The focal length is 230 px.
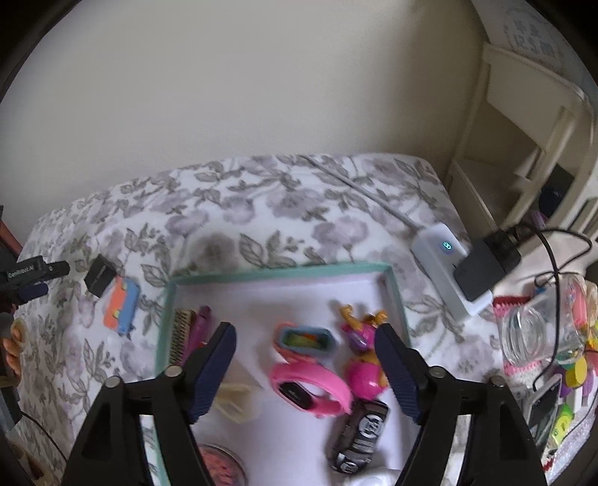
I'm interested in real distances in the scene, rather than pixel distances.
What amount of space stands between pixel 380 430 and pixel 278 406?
91 mm

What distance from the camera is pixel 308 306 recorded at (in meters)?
0.23

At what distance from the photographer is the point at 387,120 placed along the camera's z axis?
336 millimetres

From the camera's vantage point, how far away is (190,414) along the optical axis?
0.187 feet

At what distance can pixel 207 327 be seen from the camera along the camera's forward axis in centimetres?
21.6

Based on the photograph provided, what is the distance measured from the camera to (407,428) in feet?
0.50

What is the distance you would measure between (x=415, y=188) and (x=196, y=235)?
13.15 inches

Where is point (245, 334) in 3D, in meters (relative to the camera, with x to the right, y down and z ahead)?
(-0.056, 0.070, 0.213)

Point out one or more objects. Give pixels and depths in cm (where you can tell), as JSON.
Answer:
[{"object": "glass jar", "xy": [538, 332]}, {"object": "cube", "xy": [98, 280]}, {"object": "black plug", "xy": [485, 265], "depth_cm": 15.4}, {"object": "cream shelf", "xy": [523, 124]}, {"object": "pink watch", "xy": [310, 388]}, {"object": "black toy car", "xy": [358, 436], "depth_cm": 13.6}]

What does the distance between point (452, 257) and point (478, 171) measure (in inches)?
12.34

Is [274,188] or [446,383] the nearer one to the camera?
[446,383]

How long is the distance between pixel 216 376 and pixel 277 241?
0.20m

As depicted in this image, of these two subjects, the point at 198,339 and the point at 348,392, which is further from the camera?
the point at 198,339

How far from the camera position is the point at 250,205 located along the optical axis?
1.011 feet

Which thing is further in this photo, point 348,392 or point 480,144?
point 480,144

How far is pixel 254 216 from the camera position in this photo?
0.30 meters

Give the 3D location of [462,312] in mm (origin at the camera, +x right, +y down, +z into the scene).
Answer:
(167, 51, 195)

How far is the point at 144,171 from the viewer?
0.38 m
